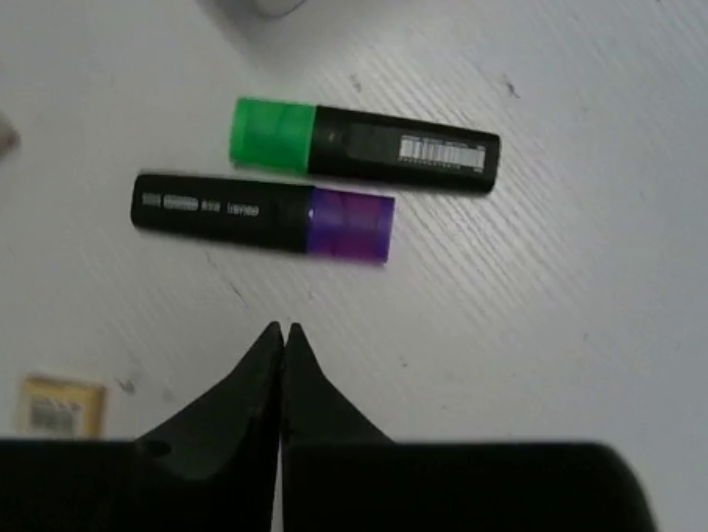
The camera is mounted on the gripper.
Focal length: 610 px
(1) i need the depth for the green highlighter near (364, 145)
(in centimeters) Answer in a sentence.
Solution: The green highlighter near (364, 145) sits 23.7 cm from the camera.
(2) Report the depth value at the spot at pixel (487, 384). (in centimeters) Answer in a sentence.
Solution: Measured from the camera, the spot at pixel (487, 384) is 24.7 cm away.
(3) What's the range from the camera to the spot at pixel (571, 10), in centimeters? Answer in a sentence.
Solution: Seen from the camera, the spot at pixel (571, 10) lies at a depth of 25.2 cm.
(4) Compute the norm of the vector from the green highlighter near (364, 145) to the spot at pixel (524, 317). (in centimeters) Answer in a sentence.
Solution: The Euclidean distance from the green highlighter near (364, 145) to the spot at pixel (524, 317) measures 9.3 cm.
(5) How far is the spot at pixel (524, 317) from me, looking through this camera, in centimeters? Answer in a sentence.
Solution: The spot at pixel (524, 317) is at a depth of 24.8 cm.
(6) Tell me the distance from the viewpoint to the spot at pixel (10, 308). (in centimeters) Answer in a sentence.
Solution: The camera's distance to the spot at pixel (10, 308) comes out to 25.1 cm.
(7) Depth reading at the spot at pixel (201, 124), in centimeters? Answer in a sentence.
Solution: The depth at the spot at pixel (201, 124) is 25.2 cm.
